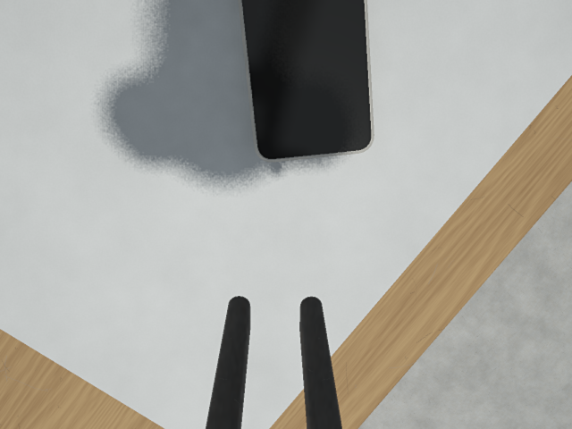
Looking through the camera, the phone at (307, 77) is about 28.3 centimetres away.
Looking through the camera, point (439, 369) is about 111.8 centimetres away.
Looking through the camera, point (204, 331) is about 32.5 centimetres away.
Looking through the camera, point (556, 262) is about 107.3 centimetres away.
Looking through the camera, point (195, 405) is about 33.7 centimetres away.
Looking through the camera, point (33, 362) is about 32.6 centimetres away.
